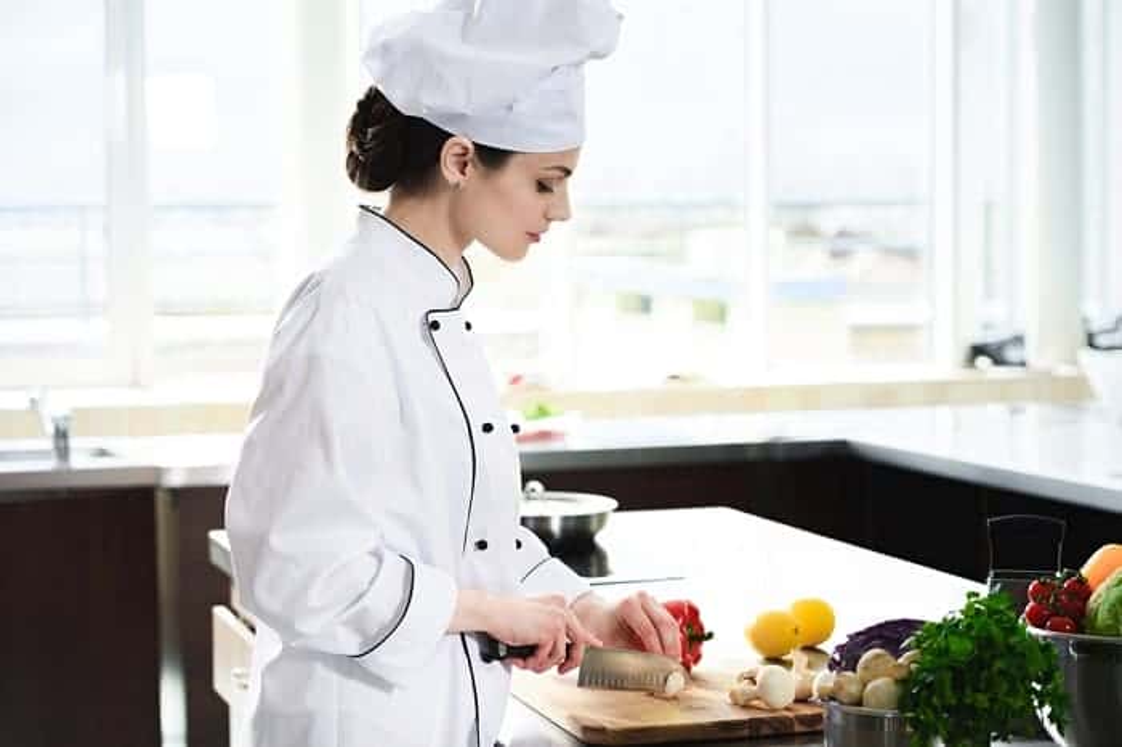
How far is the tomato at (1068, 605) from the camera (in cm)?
370.8
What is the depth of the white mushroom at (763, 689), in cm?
406.3
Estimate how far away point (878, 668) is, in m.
3.52
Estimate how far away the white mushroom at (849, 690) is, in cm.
354.3
